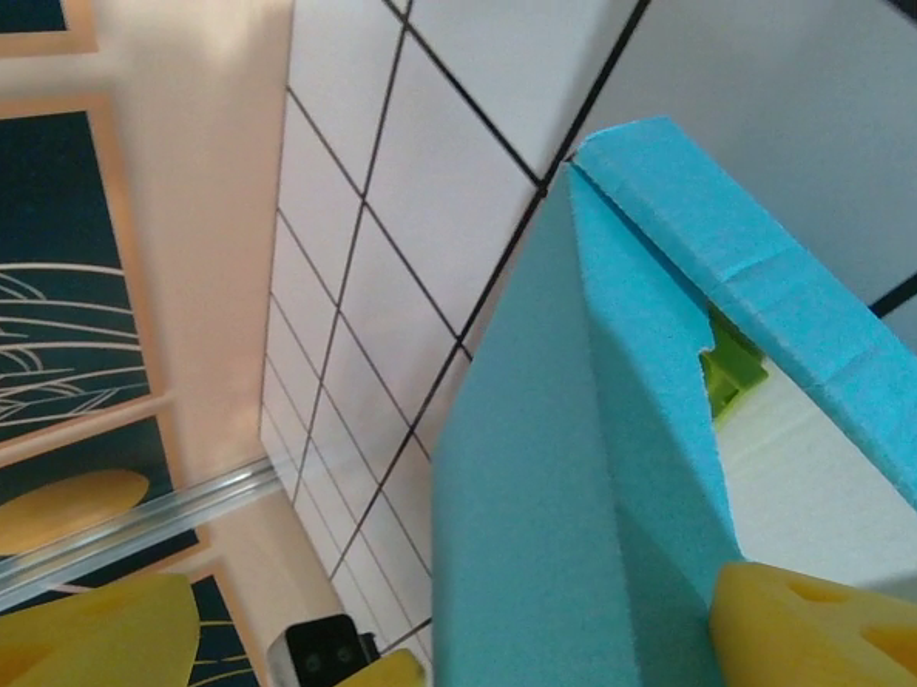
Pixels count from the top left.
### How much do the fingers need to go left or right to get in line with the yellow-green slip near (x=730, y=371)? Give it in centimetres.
7.8 cm to the right.

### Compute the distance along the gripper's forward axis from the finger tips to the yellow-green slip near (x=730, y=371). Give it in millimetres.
82 mm.

